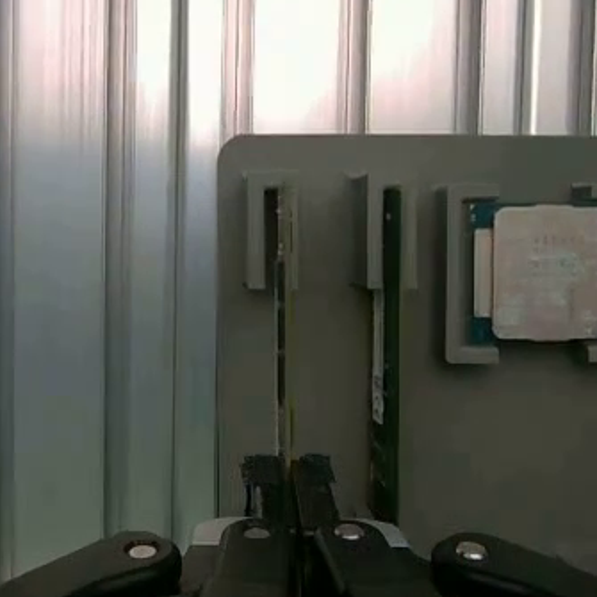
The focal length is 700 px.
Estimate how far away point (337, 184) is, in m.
0.23
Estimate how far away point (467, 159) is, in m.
0.23
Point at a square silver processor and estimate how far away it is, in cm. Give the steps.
Position in the image: (556, 262)
Endpoints: (556, 205), (556, 341)
Size in pixels = 341 - 205 = 136 px
Actual size ≈ 4.3 cm
Depth = focal length · actual size / size in pixels = 700 · 4.3 / 136 = 22.1 cm
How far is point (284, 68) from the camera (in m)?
0.24
